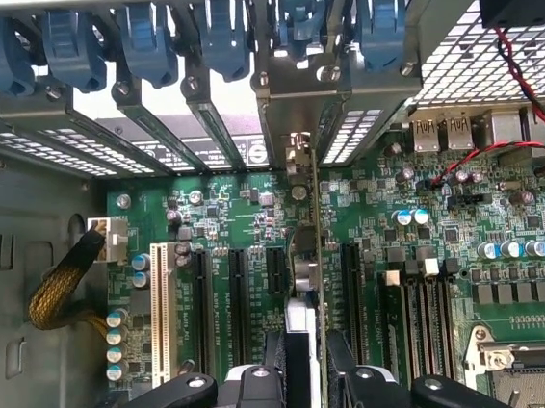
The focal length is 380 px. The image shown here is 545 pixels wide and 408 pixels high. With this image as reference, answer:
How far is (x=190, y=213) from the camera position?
217 millimetres

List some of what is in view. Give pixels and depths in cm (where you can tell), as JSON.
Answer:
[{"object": "motherboard", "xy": [217, 224], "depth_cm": 21.6}, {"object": "gpu", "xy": [304, 251]}]

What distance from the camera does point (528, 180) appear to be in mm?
211

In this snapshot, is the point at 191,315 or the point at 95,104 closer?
the point at 95,104

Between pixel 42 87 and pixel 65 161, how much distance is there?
6.6 centimetres

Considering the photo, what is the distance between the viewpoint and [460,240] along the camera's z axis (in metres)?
0.210

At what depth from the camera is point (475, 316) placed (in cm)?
20.6

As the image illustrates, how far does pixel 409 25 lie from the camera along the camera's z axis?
0.105 meters

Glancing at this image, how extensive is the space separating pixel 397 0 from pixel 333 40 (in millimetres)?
20

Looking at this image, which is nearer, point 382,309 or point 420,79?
point 420,79

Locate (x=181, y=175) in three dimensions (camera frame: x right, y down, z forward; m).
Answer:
(-0.053, -0.016, 0.220)

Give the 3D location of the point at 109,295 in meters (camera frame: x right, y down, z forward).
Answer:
(-0.092, 0.052, 0.213)

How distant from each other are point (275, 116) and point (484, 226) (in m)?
0.152

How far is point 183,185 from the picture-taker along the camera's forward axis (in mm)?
219

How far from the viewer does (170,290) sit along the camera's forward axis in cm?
20.4

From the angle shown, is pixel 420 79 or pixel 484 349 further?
pixel 484 349

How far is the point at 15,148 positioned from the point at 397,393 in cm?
15.2

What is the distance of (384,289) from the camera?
0.208m
